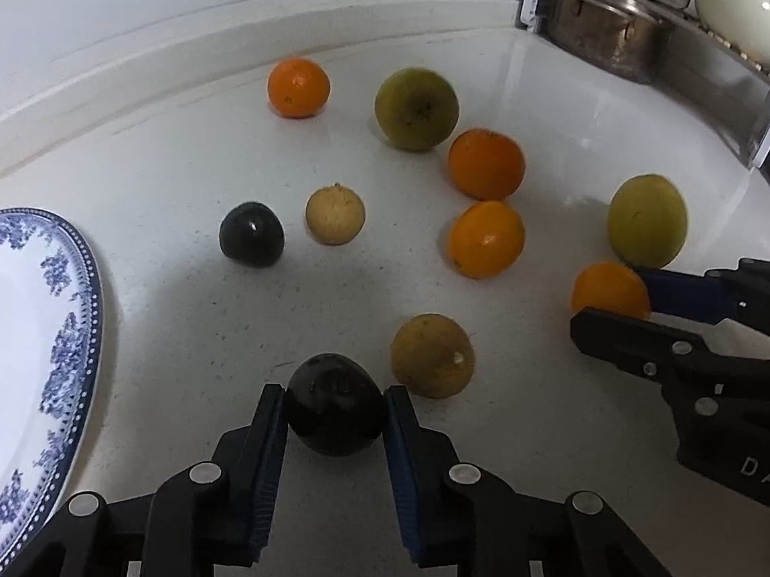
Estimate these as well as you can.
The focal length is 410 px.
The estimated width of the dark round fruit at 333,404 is 1.1 in.
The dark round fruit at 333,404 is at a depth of 4.2 in.
